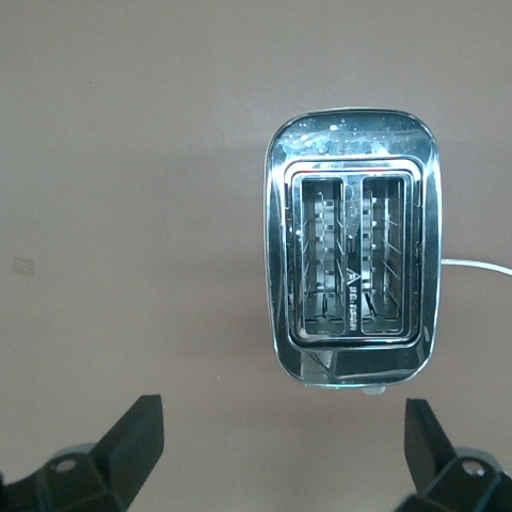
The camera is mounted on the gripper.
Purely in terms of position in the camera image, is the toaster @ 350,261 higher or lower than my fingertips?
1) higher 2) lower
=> 1
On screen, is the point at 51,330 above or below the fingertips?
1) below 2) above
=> 2
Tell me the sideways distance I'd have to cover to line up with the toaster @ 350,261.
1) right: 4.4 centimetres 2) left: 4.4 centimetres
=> 1
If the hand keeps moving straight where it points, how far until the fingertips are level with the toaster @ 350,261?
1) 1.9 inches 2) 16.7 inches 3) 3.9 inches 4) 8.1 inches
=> 4
